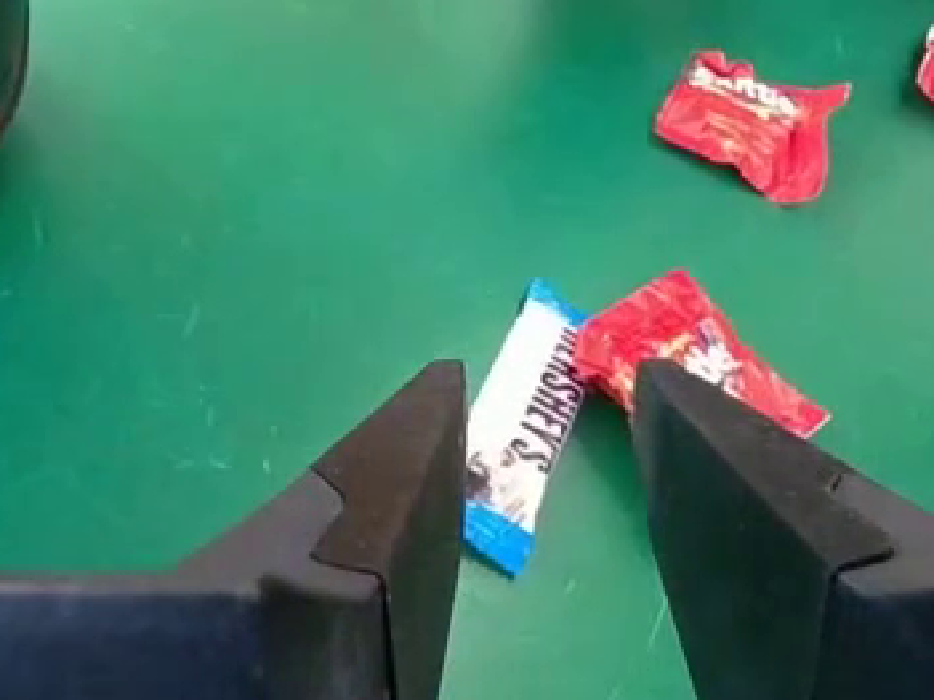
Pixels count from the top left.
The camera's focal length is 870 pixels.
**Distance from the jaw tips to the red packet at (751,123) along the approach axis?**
Still 10.6in.

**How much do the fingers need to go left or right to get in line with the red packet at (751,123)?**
Just about 4.1in to the right.

